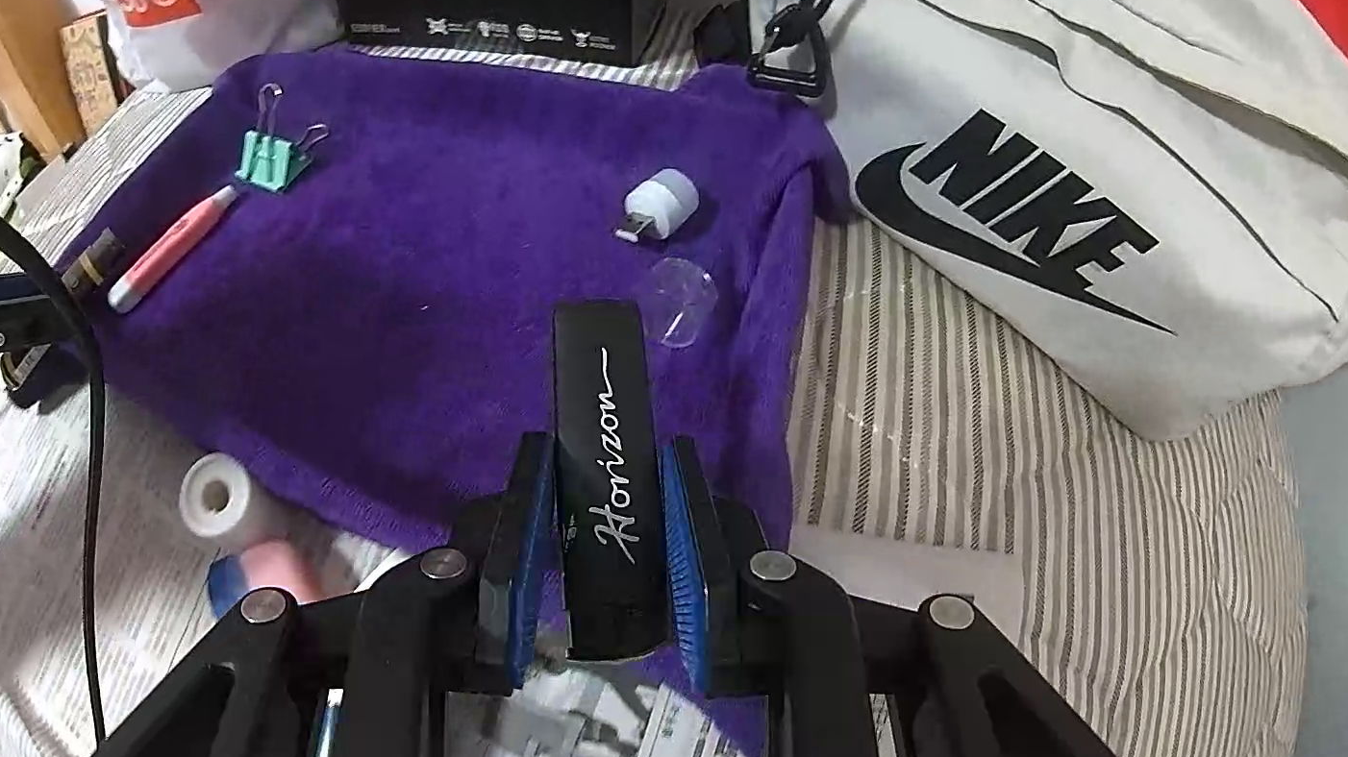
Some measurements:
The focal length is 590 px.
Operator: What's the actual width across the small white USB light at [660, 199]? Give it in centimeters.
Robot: 2.4 centimeters, roughly.
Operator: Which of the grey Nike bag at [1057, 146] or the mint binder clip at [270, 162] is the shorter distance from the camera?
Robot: Closer: the grey Nike bag
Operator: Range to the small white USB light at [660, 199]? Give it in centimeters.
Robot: It's roughly 22.8 centimeters from the lens.
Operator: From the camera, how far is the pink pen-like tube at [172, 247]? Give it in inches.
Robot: 9.3 inches or so.
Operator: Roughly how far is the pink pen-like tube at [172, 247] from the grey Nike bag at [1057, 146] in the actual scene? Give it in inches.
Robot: approx 14.9 inches
